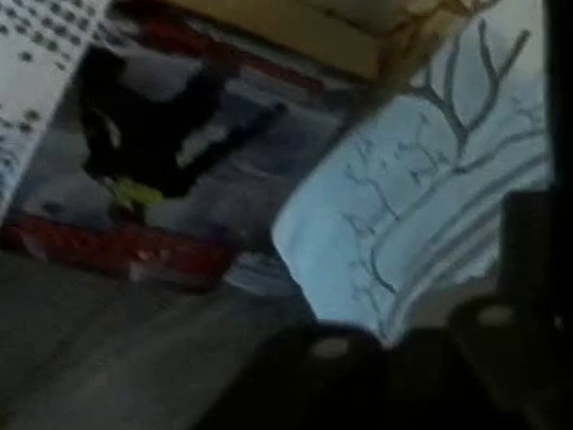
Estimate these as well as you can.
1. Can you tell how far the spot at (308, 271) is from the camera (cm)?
48.3
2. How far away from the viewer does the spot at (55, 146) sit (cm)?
48.0
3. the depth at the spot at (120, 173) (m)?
0.490
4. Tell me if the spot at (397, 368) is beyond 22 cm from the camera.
nope
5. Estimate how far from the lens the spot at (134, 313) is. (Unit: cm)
78.2
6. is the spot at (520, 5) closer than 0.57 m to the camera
yep
